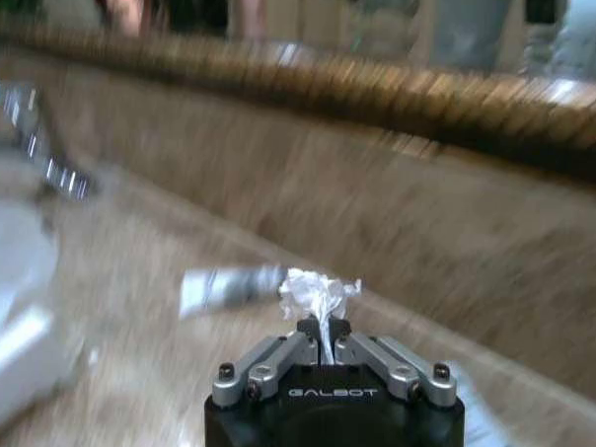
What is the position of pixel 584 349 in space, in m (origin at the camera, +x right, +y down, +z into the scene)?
(0.216, 0.071, 0.234)

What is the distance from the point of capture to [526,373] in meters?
0.264

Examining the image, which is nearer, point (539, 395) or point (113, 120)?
point (539, 395)

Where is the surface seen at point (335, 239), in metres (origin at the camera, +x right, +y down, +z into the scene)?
(0.040, 0.012, 0.338)

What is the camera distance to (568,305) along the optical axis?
0.762 feet

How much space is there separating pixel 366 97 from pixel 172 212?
0.323 meters

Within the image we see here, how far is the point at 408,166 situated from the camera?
27.2 centimetres

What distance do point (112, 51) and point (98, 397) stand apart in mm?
335

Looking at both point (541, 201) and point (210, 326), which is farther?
point (210, 326)

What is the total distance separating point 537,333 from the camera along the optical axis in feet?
0.819

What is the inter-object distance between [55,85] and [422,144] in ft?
2.150

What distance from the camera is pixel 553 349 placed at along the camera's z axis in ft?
0.809

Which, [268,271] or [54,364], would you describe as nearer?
[54,364]

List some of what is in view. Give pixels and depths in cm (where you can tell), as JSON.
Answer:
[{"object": "slim tube", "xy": [230, 286], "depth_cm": 33.2}, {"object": "crumpled white wrapper", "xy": [320, 293]}]

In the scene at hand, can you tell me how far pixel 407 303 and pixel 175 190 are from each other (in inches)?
13.75

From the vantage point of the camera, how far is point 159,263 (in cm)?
38.8

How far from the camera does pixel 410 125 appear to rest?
0.851 ft

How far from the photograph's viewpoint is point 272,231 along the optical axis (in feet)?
1.276
